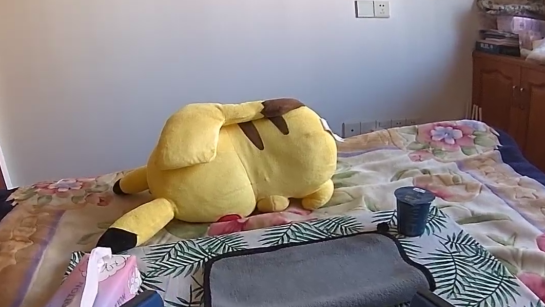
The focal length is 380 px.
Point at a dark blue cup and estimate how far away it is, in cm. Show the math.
Pixel: (412, 212)
Edges: (414, 186), (414, 237)
Span in pixels = 237 − 186 = 51 px
Physical span ≈ 8.5 cm
Depth = focal length × physical span / span in pixels = 380 × 8.5 / 51 = 63.3 cm
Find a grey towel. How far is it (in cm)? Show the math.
Pixel: (312, 286)
Edges: (203, 298), (417, 268)
Span in pixels = √((417 − 203)² + (298 − 268)²) = 216 px
Physical span ≈ 28.8 cm
Depth = focal length × physical span / span in pixels = 380 × 28.8 / 216 = 50.7 cm
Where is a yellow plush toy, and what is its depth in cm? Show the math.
Pixel: (245, 168)
Edges: (200, 103), (224, 219)
Span in pixels = √((224 − 200)² + (219 − 103)²) = 118 px
Physical span ≈ 23.3 cm
Depth = focal length × physical span / span in pixels = 380 × 23.3 / 118 = 75.0 cm
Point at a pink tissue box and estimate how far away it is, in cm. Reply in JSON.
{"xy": [101, 286], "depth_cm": 44.2}
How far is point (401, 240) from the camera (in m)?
0.611
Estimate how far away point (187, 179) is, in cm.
68.8
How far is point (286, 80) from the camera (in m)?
1.700
